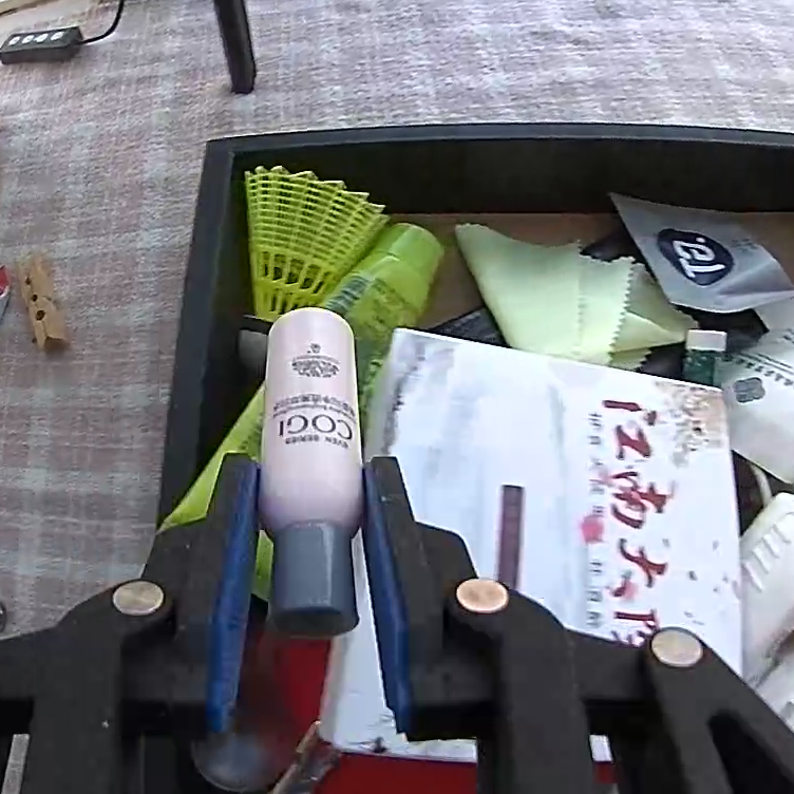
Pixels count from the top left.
The pale pink plastic bottle is roughly 1.8 centimetres across.
In the real scene, the white box located at (572, 468) and the pale pink plastic bottle located at (308, 426) are separated by 9.6 centimetres, point to point.
From the camera's viewpoint, the farther of the pale pink plastic bottle and the white box is the white box.
